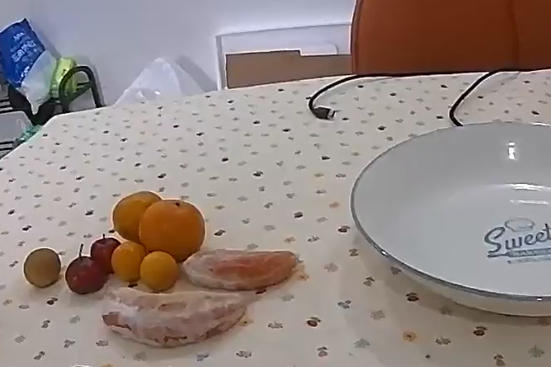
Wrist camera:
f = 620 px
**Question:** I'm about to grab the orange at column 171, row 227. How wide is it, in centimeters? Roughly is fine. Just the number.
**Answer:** 4

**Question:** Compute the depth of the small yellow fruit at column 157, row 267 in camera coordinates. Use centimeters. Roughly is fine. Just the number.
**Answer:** 37

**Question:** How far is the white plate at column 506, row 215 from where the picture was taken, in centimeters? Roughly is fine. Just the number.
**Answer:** 39

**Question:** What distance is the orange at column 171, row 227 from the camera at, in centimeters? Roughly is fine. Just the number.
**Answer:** 39

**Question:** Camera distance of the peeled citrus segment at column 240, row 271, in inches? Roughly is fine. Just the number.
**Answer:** 14

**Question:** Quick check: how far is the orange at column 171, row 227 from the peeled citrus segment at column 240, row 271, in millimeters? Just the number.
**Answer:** 62

